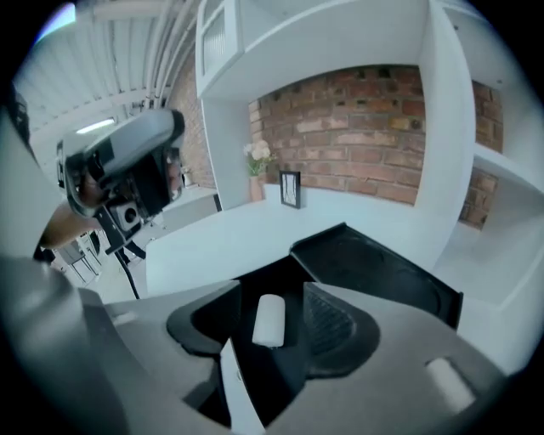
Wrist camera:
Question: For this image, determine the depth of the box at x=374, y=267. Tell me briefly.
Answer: It's 6 inches away.

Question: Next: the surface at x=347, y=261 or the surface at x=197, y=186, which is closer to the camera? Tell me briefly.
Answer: It looks like the surface at x=347, y=261 is nearer.

